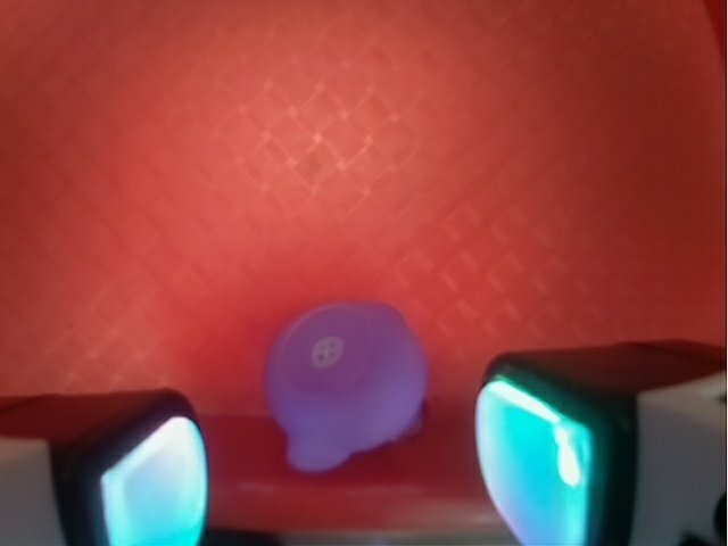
**Question:** Estimate the camera's range to the spot at pixel (479, 191). Report lengths in cm. Leave out the unit.
**Answer:** 9.3

**Question:** Locate the red tray and estimate the distance from the camera (cm).
**Answer:** (340, 170), 9.1 centimetres

**Question:** Tell me the distance from the camera to the spot at pixel (141, 180). Report lengths in cm. Leave out the unit.
**Answer:** 8.8

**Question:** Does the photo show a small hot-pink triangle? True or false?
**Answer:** False

